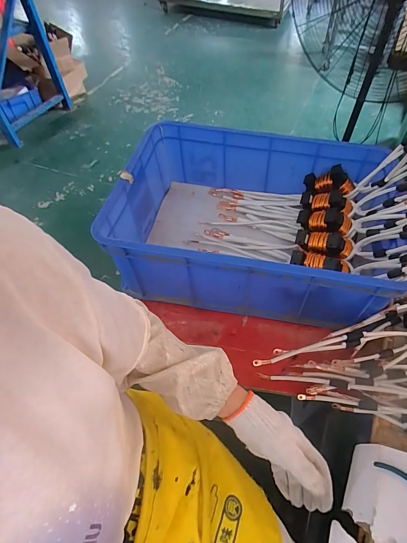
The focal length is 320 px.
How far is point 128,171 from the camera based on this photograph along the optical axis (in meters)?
0.725

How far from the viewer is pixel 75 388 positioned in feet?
0.718

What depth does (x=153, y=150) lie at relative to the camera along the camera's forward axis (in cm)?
83.7

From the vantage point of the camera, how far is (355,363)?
1.856 feet

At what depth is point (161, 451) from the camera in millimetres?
427

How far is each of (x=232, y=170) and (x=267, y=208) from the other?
0.142 m

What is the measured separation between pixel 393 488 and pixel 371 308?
30.9 centimetres

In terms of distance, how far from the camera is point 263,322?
2.305ft

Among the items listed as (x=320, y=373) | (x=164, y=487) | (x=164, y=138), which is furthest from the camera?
(x=164, y=138)

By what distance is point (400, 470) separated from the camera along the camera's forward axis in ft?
1.476

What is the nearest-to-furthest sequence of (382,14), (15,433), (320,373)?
(15,433)
(320,373)
(382,14)

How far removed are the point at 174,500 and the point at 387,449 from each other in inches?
13.58

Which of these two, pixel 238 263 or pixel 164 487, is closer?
pixel 164 487

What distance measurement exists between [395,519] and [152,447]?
14.56 inches

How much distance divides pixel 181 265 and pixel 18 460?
1.488 ft

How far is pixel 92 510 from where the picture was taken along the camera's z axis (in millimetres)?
227

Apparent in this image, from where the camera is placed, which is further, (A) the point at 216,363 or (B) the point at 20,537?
(A) the point at 216,363

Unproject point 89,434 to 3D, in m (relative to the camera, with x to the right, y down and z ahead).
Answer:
(-0.078, 0.116, 0.231)

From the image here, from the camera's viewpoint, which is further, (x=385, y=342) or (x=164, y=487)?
(x=385, y=342)

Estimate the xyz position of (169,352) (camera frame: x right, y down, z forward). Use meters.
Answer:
(-0.039, 0.102, 0.401)

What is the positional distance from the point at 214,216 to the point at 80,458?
0.732 m

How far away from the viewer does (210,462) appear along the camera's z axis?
0.486 meters

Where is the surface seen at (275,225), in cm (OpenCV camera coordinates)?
(20.0, -12.3, 83.6)
